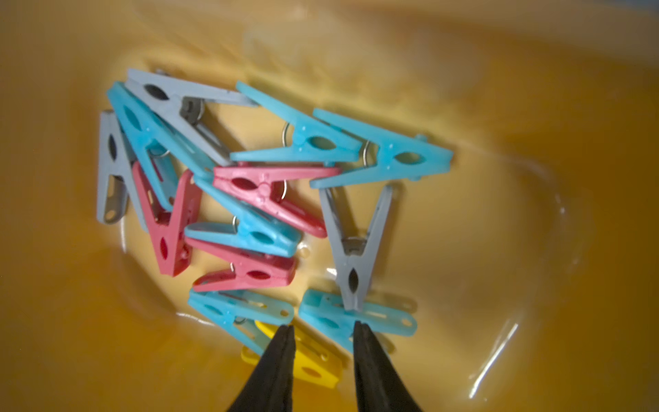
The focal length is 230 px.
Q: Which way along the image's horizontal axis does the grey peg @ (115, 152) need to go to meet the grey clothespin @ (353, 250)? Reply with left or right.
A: right
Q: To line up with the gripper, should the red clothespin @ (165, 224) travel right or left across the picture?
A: right
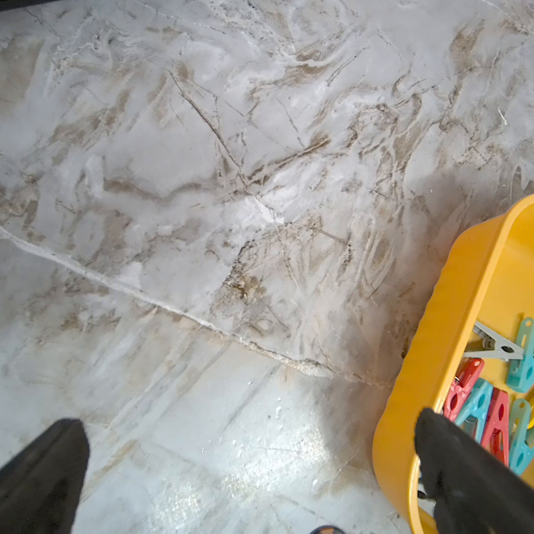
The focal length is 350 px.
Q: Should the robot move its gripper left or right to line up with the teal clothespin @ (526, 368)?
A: right
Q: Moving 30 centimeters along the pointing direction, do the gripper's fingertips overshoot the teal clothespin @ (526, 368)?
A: yes
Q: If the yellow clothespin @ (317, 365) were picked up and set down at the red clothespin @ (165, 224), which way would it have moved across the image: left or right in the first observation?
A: left
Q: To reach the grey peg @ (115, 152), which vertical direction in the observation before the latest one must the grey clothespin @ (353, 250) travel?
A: up
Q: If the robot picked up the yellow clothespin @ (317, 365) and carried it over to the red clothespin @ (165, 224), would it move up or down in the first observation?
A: up
